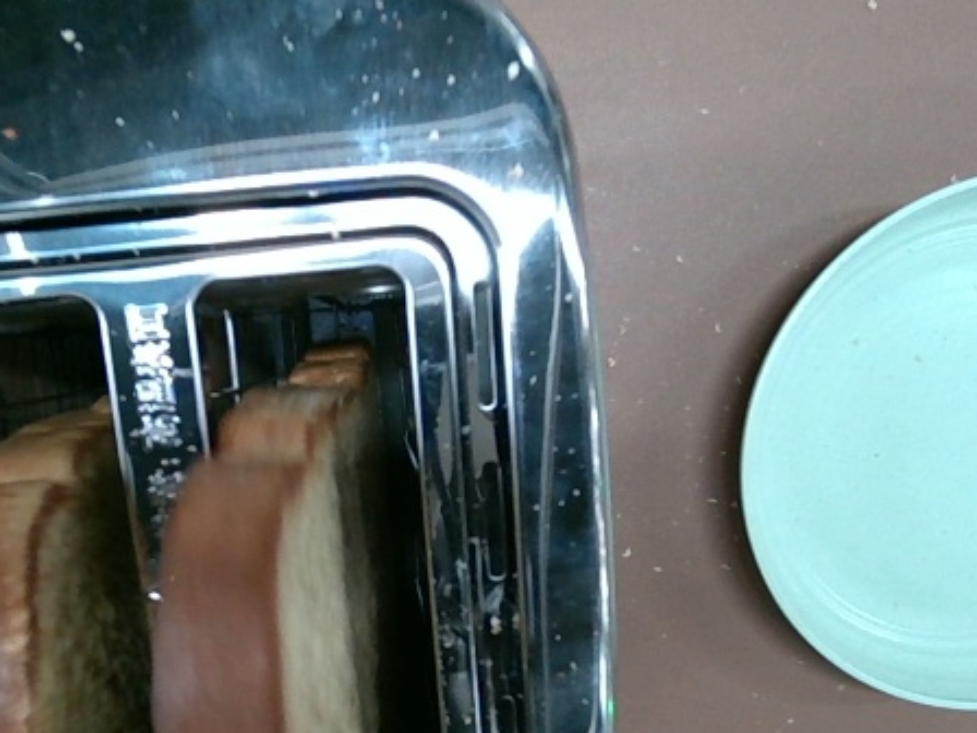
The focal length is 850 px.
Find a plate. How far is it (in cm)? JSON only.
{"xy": [906, 426], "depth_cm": 32.1}
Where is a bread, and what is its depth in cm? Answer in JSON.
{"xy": [25, 609], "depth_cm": 12.0}
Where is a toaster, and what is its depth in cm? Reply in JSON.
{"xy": [33, 186], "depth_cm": 13.6}
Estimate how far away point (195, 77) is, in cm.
13.3
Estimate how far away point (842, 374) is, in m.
0.317
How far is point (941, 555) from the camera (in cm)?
33.0
